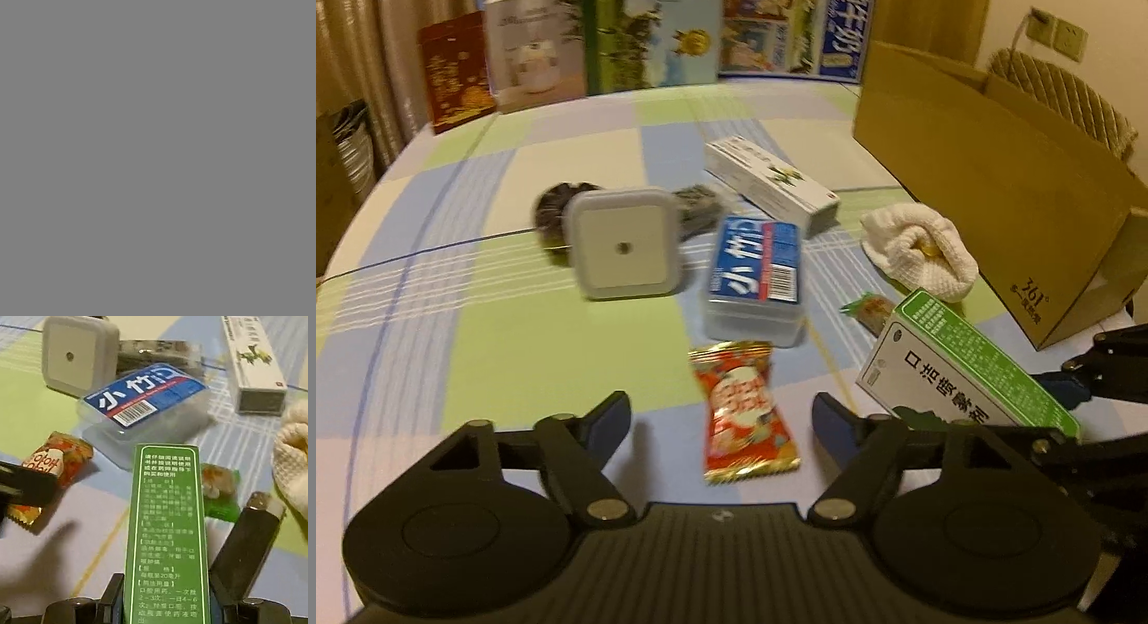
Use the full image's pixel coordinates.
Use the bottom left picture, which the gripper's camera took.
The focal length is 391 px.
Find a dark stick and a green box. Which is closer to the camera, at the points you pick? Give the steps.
Dark stick: at (248, 541), depth ≈ 20.7 cm
Green box: at (168, 563), depth ≈ 12.4 cm
Depths: 12.4 < 20.7
Closer: green box
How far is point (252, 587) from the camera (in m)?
0.20
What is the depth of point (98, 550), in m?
0.21
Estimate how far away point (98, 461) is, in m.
0.26
